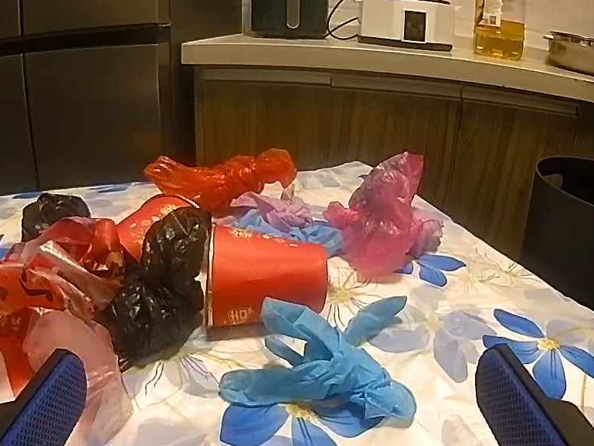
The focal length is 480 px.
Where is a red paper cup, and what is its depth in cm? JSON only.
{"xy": [249, 266], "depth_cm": 32.5}
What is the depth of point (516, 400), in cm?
8.8
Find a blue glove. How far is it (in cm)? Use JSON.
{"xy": [330, 371], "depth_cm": 26.8}
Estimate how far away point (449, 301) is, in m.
0.38
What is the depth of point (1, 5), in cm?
92.0
